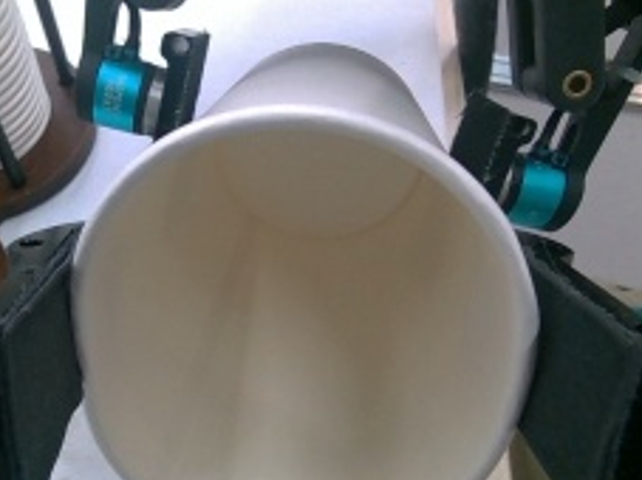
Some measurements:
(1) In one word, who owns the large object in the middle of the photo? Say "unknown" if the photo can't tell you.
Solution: Unknown
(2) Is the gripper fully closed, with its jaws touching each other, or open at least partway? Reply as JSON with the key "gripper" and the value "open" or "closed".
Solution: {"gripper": "open"}
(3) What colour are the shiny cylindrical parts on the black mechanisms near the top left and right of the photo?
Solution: They are teal blue.
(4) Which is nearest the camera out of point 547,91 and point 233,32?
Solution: Point 547,91
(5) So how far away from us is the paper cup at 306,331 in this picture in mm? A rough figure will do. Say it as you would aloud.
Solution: One hundred forty millimetres
